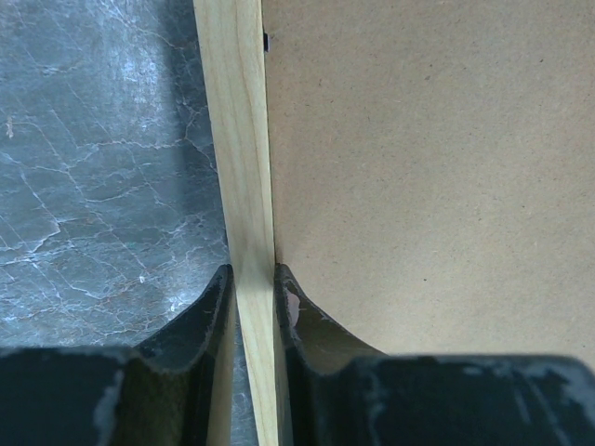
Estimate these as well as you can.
<question>Left or right of the gripper: the brown backing board seen at x=459, y=107?</question>
<answer>Right.</answer>
<question>how far r the fingers from the wood strip seen at x=229, y=19
I need it in cm.</question>
<answer>About 8.6 centimeters.</answer>
<question>Determine if the end effector, advanced 1 centimeter along its pointing direction, would still be short of the brown backing board seen at x=459, y=107. True or false?</question>
<answer>True.</answer>
